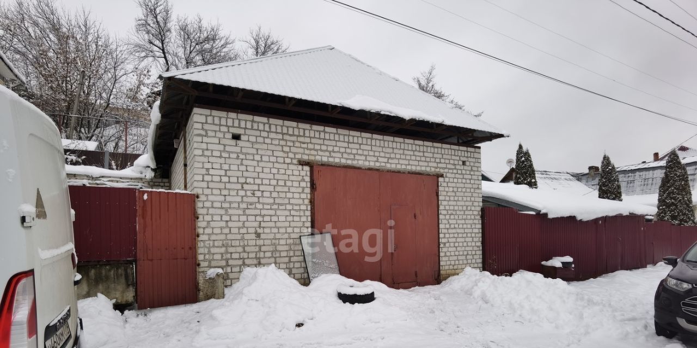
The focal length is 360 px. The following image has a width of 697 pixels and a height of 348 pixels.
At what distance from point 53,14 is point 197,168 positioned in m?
18.6

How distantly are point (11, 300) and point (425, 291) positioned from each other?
702cm

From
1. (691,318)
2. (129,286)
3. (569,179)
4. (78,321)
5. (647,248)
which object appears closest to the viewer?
(78,321)

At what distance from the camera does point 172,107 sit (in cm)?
701

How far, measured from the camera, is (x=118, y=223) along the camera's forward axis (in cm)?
553

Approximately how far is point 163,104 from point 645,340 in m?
8.62

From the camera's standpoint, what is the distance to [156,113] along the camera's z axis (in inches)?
291

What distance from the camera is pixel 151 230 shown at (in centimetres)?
576

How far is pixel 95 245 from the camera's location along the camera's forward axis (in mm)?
5328

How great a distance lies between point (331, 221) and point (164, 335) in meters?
3.49

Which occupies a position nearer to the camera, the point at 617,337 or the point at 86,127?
the point at 617,337

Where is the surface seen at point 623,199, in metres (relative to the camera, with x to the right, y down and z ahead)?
(19.01, 1.73, 25.02)

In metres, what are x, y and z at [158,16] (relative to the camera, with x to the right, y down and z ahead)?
(-11.80, -9.82, 22.47)

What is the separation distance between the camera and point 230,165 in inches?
254

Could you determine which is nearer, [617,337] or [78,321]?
[78,321]

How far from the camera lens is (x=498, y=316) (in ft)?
19.8

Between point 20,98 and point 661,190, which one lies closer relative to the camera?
point 20,98

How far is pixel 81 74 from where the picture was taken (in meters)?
17.5

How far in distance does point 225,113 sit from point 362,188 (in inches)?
123

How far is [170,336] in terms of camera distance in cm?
461

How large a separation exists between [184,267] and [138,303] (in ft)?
2.65

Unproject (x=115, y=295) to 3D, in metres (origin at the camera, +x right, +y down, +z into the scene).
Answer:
(-3.48, 1.82, 5.41)

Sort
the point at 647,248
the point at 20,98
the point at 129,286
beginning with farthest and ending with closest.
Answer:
the point at 647,248
the point at 129,286
the point at 20,98
